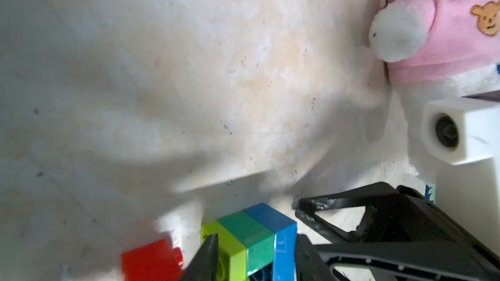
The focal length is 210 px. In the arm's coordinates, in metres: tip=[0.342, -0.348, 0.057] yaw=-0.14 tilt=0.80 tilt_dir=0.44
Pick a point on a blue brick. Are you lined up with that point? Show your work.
Blue brick: pixel (283, 258)
Spot straight below the gripper: (217, 214)
Gap right in the picture ~ 0.024 m
Gap up in the picture ~ -0.022 m
Picture right, in the arm's axes = (cos(yaw), sin(yaw)) = (cos(-0.14), sin(-0.14)) = (0.990, -0.140)
Picture up, in the arm's axes = (-sin(yaw), cos(yaw)) = (0.140, 0.990)
Move = gap right * picture right + gap up * picture up = 0.024 * (0.990, -0.140) + (-0.022) * (0.140, 0.990) = (0.021, -0.025) m
Goal = tip + move = (0.342, -0.348) + (0.021, -0.025) = (0.363, -0.373) m
Distance to move = sqrt(0.021**2 + (-0.025)**2) = 0.033 m
Lined up (within 0.02 m)? 0.033 >= 0.02, so no
